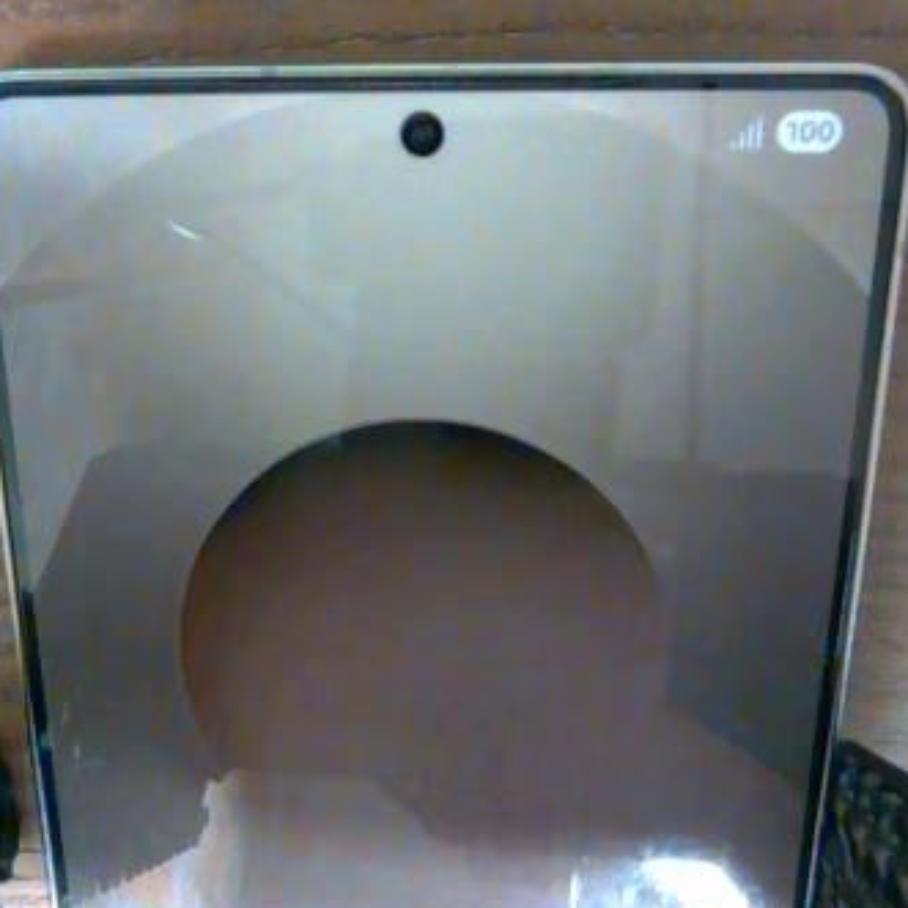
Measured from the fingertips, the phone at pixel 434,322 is 2.0 in away.
